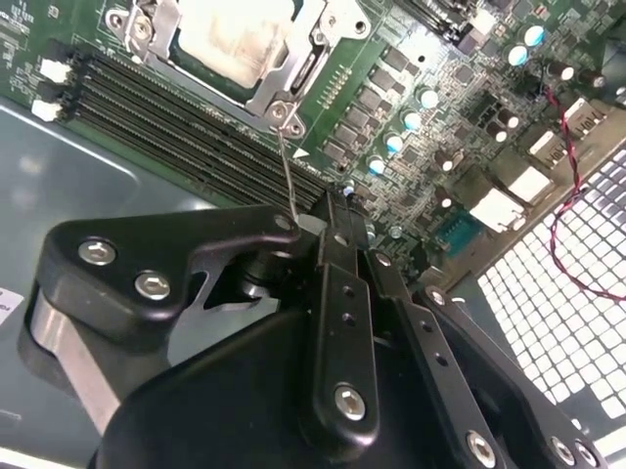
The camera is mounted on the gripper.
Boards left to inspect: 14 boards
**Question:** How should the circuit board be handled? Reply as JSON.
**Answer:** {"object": "circuit board", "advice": "avoid static and don't press on the components"}

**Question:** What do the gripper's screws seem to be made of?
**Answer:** Shiny silver metal

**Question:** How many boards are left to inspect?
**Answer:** There are 14 boards left to inspect.

**Question:** What's the distance to the thin lever at x=286, y=166 from the camera position, in inches? Return JSON.
**Answer:** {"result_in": 8.1}

**Question:** Which is closer to where the photo was taken from, the seated cpu at x=236, y=34 or the spot at pixel x=148, y=225? Return JSON.
**Answer:** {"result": "spot at pixel x=148, y=225"}

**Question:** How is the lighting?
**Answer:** Bright, with some glare on the right

